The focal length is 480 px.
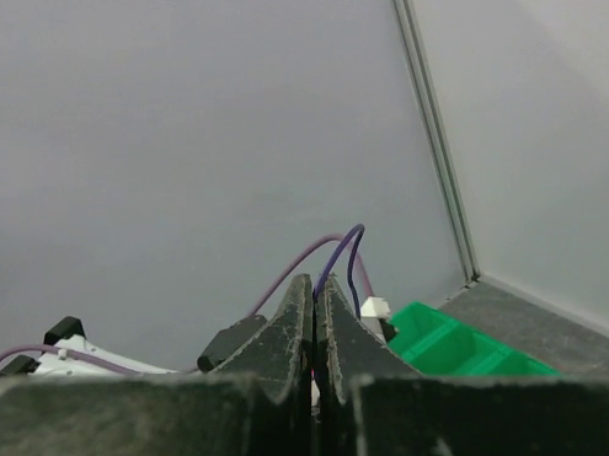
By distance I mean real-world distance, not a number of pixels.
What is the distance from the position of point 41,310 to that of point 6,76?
370mm

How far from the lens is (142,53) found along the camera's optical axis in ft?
2.546

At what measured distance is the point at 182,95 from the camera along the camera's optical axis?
0.814 metres

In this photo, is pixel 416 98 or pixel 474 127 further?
pixel 416 98

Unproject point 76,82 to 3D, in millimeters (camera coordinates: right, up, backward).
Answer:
(-352, 225, -751)

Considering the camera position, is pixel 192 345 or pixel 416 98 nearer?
pixel 192 345

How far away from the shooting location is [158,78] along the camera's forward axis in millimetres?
794

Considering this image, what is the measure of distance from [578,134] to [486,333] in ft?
1.356

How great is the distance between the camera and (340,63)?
0.910 m

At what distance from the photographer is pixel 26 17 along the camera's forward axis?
0.707 meters

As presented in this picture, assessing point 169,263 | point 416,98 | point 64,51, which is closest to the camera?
point 64,51

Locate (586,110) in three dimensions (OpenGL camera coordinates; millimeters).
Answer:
(420, 176, -696)

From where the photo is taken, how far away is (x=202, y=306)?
914mm

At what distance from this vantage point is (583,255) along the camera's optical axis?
0.820m

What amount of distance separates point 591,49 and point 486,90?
21.7 centimetres

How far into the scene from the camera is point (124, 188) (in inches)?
32.01

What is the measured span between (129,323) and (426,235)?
2.118ft

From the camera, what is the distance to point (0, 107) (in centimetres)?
72.1

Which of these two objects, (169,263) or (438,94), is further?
(438,94)

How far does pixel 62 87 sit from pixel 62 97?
0.015 m

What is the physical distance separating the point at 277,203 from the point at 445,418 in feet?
2.941

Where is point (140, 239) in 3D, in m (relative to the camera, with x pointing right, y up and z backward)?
(-0.283, -0.019, -0.842)

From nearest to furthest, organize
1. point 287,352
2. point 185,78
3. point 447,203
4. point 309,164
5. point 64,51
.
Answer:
point 287,352 → point 64,51 → point 185,78 → point 309,164 → point 447,203
